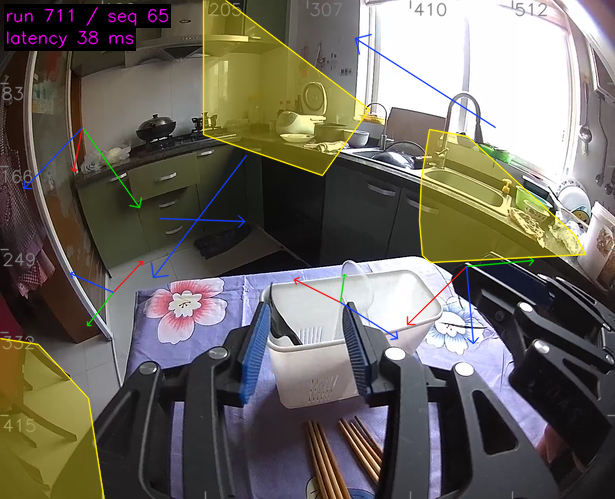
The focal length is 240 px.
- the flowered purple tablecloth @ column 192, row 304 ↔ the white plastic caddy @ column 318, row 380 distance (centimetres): 28.2
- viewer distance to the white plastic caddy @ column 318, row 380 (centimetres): 19.0
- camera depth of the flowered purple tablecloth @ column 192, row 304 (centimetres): 37.6
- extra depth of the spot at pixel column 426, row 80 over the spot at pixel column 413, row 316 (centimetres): 85.7
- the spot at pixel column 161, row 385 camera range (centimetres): 6.0
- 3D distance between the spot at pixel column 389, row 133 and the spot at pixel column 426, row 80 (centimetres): 48.4
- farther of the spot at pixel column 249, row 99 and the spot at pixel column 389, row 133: spot at pixel column 249, row 99
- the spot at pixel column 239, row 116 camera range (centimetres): 201.0
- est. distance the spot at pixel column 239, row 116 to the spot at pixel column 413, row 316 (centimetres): 240.8
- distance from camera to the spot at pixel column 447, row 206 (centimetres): 68.9
